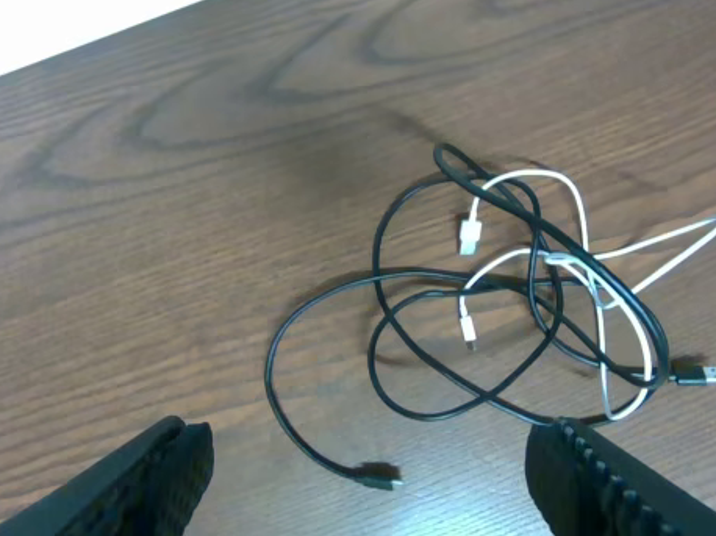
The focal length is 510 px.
1. Do you need to move left to be aligned with the plug near (469, 235)?
Options: Yes | No
No
2. How far does the TCP still need to travel forward to reach the level of the plug near (469, 235)?
Options: 17.3 centimetres | 28.0 centimetres
28.0 centimetres
